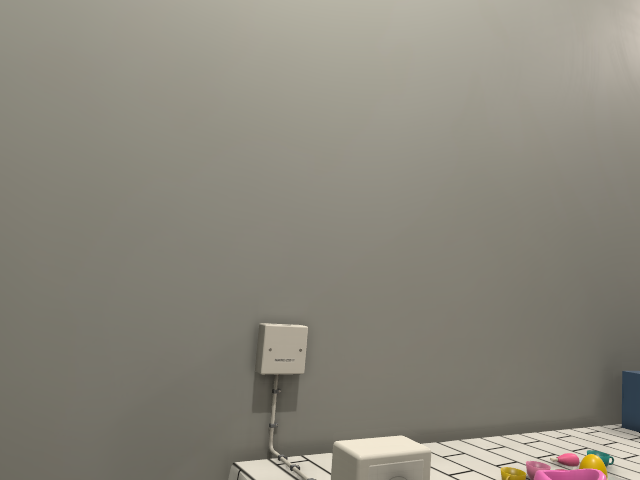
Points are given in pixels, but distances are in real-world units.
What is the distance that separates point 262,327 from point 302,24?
1.947 feet

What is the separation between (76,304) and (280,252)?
0.349 meters

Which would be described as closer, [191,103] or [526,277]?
[191,103]

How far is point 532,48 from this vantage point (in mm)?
1298

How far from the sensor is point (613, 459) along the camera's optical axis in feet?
3.047

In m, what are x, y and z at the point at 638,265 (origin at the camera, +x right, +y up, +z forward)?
(0.980, -0.078, 1.487)

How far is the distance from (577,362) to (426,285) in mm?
574

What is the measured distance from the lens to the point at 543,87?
1312 mm

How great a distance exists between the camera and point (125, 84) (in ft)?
2.582

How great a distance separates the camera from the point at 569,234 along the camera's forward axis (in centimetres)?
133.0

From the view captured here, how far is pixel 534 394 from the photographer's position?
122.4cm

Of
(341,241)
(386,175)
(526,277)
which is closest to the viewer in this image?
(341,241)

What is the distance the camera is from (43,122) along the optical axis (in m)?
0.727

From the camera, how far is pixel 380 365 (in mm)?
1000

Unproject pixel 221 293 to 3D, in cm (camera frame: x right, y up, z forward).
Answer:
(-17.2, -9.4, 84.5)

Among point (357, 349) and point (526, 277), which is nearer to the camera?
point (357, 349)

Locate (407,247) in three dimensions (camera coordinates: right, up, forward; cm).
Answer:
(19.0, -1.6, 105.2)

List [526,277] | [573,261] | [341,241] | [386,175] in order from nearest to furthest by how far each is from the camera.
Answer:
[341,241] < [386,175] < [526,277] < [573,261]

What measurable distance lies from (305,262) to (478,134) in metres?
0.570

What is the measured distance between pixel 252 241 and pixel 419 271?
1.295 feet

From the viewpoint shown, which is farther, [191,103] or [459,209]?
[459,209]

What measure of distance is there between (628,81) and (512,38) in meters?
0.535

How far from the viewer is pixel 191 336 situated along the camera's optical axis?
0.815 m
